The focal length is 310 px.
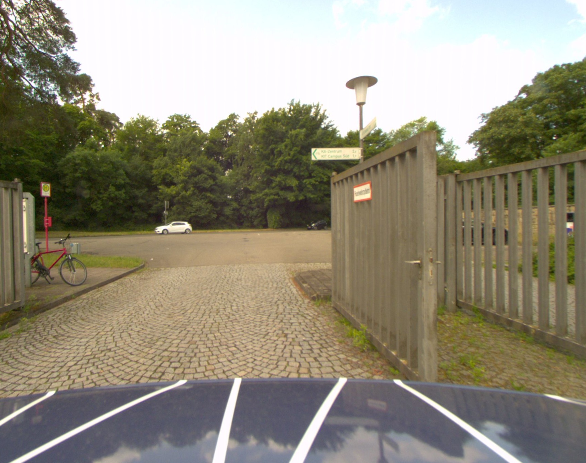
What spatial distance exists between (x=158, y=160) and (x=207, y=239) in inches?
1033

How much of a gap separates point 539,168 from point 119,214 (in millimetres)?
50660

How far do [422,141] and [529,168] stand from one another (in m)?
29.4

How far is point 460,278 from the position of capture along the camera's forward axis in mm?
5496

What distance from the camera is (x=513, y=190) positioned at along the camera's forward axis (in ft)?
14.7

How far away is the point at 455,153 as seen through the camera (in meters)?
76.6

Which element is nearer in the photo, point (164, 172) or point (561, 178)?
point (561, 178)

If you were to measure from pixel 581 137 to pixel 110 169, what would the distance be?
51965 mm

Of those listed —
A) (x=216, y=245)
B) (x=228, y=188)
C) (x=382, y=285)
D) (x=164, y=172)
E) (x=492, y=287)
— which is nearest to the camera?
(x=382, y=285)

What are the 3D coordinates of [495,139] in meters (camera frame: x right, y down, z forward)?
(23.96, -11.24, 42.53)

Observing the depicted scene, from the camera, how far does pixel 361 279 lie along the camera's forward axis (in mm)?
4050

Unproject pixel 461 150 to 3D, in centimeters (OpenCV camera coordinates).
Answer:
(3126, -1566, 6583)

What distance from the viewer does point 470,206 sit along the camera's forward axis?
17.3 feet

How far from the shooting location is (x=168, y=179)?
4188cm

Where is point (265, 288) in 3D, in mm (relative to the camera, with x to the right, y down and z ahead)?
(-748, 1396, 7686)

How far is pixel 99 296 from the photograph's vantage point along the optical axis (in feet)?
22.2

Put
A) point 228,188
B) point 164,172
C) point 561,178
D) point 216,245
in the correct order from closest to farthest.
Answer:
point 561,178
point 216,245
point 164,172
point 228,188

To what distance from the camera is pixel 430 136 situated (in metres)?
65.9

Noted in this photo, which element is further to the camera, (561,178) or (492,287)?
(492,287)

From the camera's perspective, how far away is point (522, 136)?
4169 centimetres

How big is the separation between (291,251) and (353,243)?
11938 millimetres

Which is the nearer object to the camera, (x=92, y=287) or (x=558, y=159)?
(x=92, y=287)

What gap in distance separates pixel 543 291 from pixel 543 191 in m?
1.14
